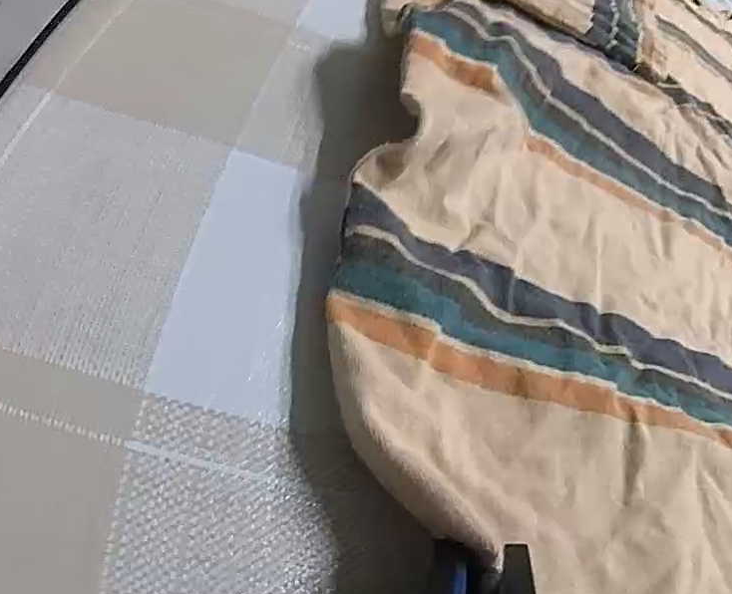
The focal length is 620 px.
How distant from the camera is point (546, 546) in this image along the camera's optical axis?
0.476ft

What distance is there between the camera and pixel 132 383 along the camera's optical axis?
0.450 ft

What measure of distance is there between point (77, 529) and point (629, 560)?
146mm

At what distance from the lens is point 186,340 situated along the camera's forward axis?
0.485 ft

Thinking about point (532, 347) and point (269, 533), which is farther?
point (532, 347)

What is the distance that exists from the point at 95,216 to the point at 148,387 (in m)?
0.052

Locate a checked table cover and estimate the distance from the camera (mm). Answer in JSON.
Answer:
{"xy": [79, 295], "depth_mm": 143}

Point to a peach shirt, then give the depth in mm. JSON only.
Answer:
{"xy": [656, 295], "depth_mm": 220}

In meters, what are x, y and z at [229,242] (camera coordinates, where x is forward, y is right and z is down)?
(0.168, -0.038, -0.016)

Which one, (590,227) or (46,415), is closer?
(46,415)

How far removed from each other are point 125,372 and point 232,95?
10.5 cm

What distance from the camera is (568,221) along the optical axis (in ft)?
0.721

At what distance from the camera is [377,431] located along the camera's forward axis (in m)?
0.140

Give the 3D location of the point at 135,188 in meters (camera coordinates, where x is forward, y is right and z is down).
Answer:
(0.166, -0.066, -0.032)

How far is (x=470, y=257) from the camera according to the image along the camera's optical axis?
18.7 cm

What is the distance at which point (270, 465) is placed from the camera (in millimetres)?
139

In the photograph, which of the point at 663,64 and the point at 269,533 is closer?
the point at 269,533

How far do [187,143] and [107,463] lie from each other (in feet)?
0.327

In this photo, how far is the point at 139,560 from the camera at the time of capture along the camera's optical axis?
11.6 cm
